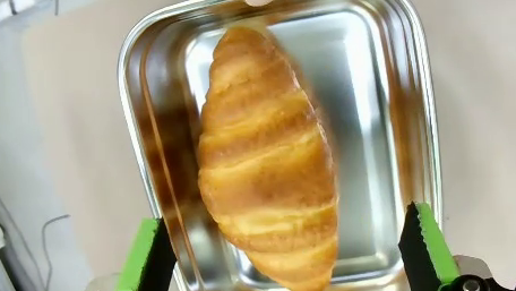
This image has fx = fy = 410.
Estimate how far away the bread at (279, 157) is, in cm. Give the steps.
Actual size ≈ 6.1 cm
Endpoints: (198, 161), (331, 156)
Apparent size = sqrt((331 - 198)^2 + (161 - 156)^2) = 133 px
Depth = focal length * actual size / apparent size = 410 * 6.1 / 133 = 18.8 cm
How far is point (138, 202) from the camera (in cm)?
24.9
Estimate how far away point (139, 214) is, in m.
0.251
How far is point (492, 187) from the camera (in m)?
0.206
